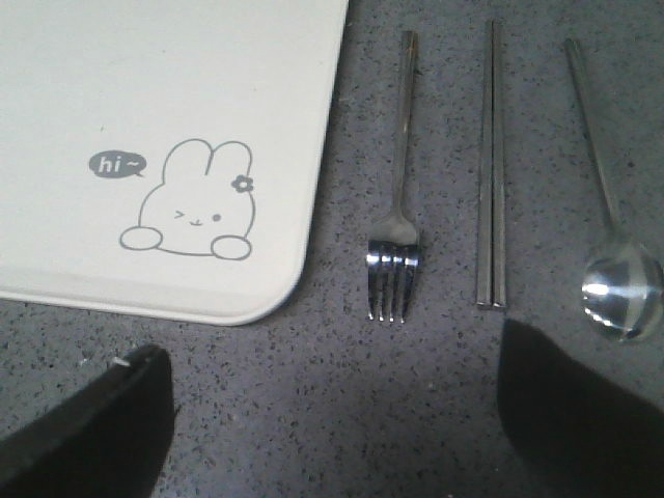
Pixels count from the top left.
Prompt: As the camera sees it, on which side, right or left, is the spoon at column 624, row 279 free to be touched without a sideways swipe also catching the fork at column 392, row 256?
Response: Right.

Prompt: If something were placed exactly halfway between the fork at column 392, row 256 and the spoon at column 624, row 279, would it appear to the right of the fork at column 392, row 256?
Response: Yes.

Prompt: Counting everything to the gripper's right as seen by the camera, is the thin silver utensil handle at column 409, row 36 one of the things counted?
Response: Yes.

